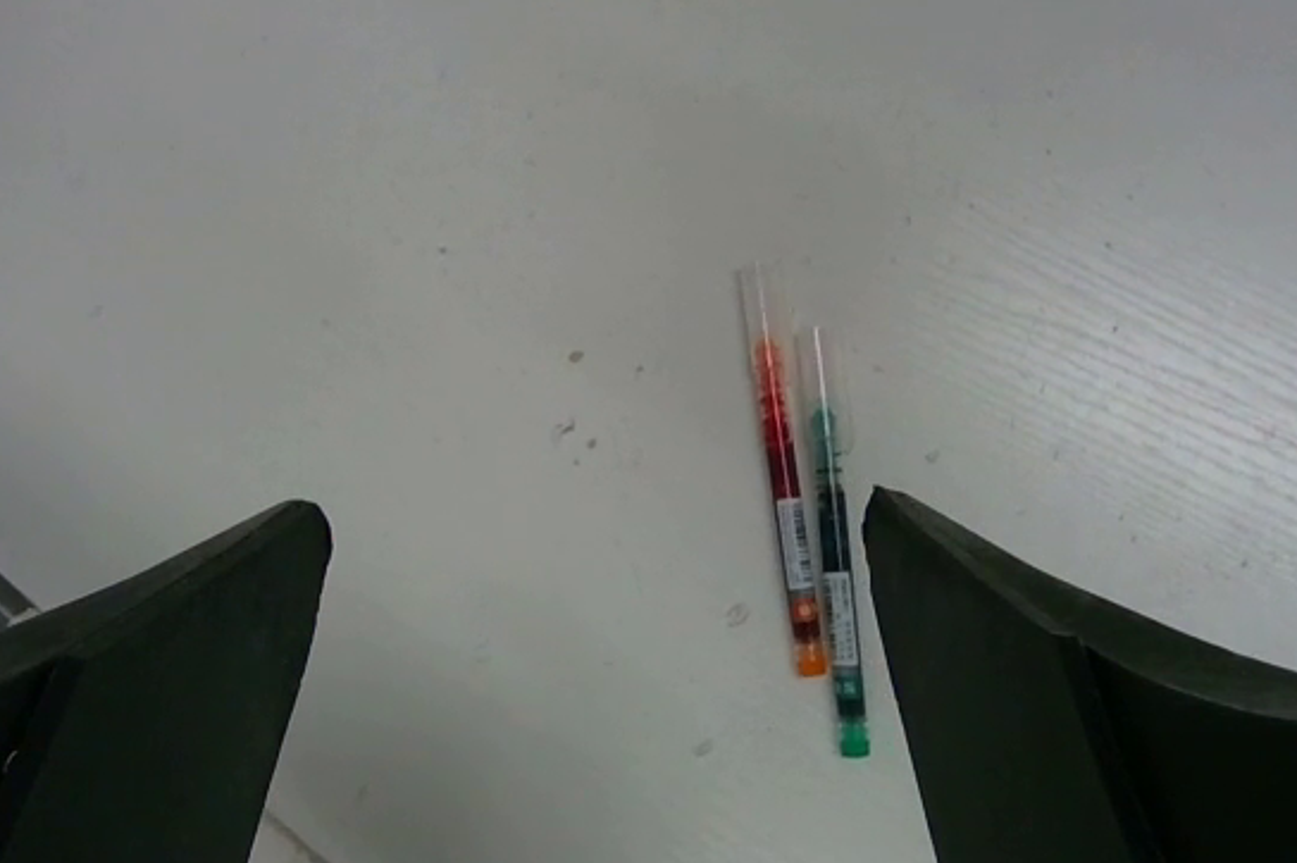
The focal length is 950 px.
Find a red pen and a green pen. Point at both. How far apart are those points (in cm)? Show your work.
Red pen: pixel (756, 282), depth: about 33.4 cm
Green pen: pixel (830, 442), depth: about 31.5 cm
Difference across the image: about 6.0 cm
Depth difference = 33.4 - 31.5 = 1.9 cm
Straight-line distance = sqrt(difference across the image^2 + depth difference^2) = sqrt(6.0^2 + 1.9^2) = 6.3 cm
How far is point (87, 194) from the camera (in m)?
0.416
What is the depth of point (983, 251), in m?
0.317
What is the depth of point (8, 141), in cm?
43.2
